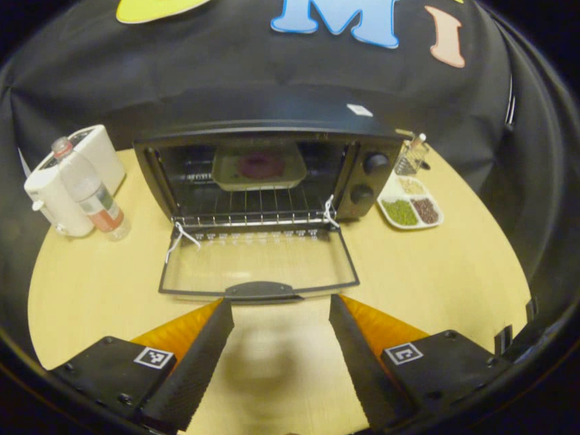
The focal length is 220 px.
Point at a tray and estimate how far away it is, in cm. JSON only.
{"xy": [228, 178], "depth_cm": 38.0}
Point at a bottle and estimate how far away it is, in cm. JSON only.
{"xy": [103, 220], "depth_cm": 29.3}
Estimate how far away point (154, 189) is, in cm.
28.1
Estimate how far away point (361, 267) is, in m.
0.314
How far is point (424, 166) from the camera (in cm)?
53.1
